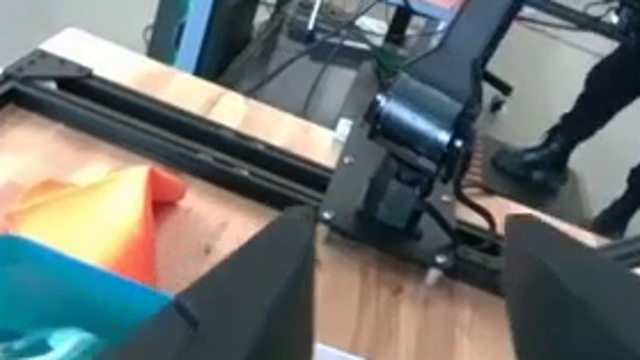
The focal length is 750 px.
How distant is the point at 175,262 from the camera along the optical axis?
58.1cm

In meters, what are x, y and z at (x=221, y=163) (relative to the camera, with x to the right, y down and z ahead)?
(-0.090, -0.016, 0.689)

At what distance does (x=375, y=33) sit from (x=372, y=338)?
97.21 inches

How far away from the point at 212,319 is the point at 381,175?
604 mm

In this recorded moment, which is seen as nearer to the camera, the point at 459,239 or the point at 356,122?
the point at 459,239

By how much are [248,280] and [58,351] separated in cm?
38.3

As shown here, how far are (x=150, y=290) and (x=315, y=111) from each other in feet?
6.735

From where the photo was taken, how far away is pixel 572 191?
2764 millimetres

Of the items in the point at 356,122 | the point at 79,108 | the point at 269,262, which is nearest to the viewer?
the point at 269,262

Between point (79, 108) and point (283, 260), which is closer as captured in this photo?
point (283, 260)

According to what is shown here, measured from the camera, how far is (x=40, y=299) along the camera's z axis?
464mm

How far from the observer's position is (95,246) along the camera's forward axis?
0.488 m

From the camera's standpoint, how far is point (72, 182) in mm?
620

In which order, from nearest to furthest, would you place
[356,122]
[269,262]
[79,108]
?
[269,262], [79,108], [356,122]

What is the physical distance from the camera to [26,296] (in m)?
0.465

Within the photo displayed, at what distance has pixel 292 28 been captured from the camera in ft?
9.111

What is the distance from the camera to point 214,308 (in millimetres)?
76

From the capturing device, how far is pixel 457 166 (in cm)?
63.6

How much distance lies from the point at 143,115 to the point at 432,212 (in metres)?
0.290

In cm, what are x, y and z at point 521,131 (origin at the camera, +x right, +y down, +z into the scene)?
(84.5, -20.4, 307.1)

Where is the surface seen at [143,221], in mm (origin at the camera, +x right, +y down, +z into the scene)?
(-119, 27, 510)

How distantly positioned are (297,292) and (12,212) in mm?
482
